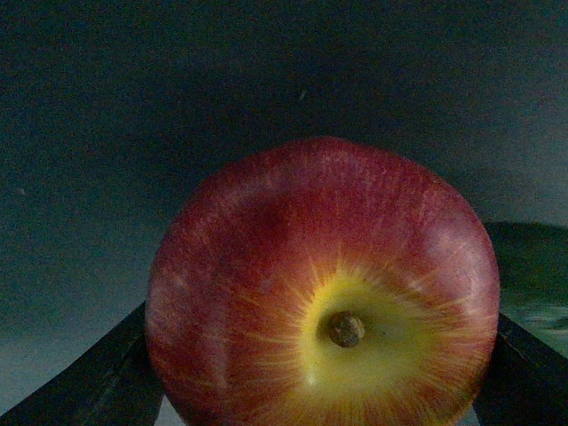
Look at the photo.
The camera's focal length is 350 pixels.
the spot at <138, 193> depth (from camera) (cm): 16
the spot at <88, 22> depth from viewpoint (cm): 16
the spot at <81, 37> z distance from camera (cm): 16
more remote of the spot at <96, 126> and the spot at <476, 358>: spot at <96, 126>
